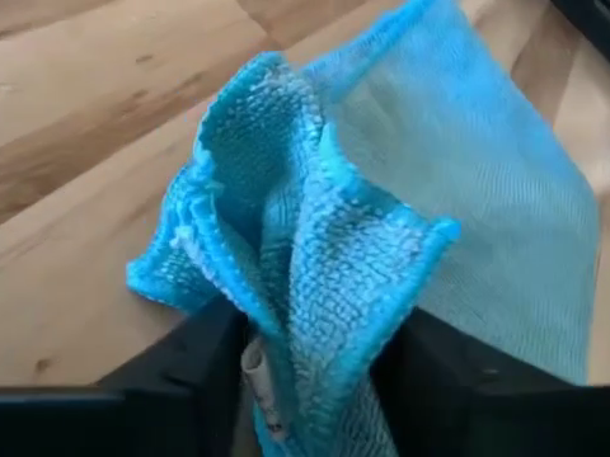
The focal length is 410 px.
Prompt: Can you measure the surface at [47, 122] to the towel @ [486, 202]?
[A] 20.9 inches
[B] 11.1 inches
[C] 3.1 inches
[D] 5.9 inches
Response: [D] 5.9 inches

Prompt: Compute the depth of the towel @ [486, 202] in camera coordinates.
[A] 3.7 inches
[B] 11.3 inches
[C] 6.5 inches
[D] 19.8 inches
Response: [C] 6.5 inches

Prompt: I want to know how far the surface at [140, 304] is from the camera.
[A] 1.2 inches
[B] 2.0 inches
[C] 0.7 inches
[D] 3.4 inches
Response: [D] 3.4 inches

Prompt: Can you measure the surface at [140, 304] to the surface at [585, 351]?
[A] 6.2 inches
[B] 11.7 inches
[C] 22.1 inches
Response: [A] 6.2 inches

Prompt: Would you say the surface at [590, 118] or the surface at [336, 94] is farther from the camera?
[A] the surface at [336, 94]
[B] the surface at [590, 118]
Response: [B] the surface at [590, 118]

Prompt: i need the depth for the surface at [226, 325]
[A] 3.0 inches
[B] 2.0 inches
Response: [A] 3.0 inches

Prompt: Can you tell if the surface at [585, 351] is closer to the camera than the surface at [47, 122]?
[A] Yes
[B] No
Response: [B] No

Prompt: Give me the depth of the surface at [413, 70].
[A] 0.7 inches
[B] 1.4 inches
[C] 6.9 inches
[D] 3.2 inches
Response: [C] 6.9 inches

